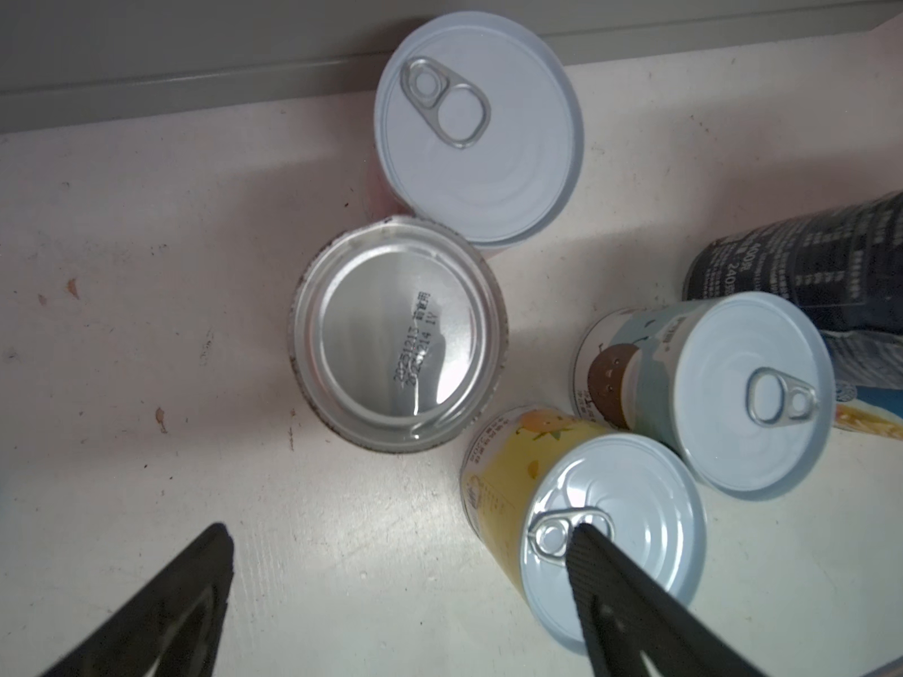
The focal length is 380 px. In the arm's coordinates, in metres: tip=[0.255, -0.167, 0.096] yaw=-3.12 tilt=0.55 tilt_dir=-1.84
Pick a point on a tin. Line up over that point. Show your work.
Tin: pixel (399, 311)
Going straight down, the gripper lands at: (365, 457)
Error right in the picture ≈ 0.003 m
Error up in the picture ≈ 0.057 m
Picture right, in the arm's axes = (cos(yaw), sin(yaw)) = (cos(-3.12), sin(-3.12)) = (-1.000, -0.022)
Picture up, in the arm's axes = (-sin(yaw), cos(yaw)) = (0.022, -1.000)
Move = error right * picture right + error up * picture up = 0.003 * (-1.000, -0.022) + 0.057 * (0.022, -1.000) = (-0.002, -0.057) m
Target = tip + move = (0.255, -0.167) + (-0.002, -0.057) = (0.253, -0.224) m
Length of the move = sqrt((-0.002)^2 + (-0.057)^2) = 0.057 m
Lined up before moving (within 0.02 m)? 0.057 >= 0.02, so no
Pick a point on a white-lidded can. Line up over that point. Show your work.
White-lidded can: pixel (711, 377)
Going straight down, the gripper lands at: (365, 457)
Error right in the picture ≈ 0.125 m
Error up in the picture ≈ 0.036 m
Picture right, in the arm's axes = (cos(yaw), sin(yaw)) = (cos(-3.12), sin(-3.12)) = (-1.000, -0.022)
Picture up, in the arm's axes = (-sin(yaw), cos(yaw)) = (0.022, -1.000)
Move = error right * picture right + error up * picture up = 0.125 * (-1.000, -0.022) + 0.036 * (0.022, -1.000) = (-0.124, -0.039) m
Target = tip + move = (0.255, -0.167) + (-0.124, -0.039) = (0.131, -0.206) m
Length of the move = sqrt((-0.124)^2 + (-0.039)^2) = 0.130 m
Lined up before moving (within 0.02 m)? 0.130 >= 0.02, so no
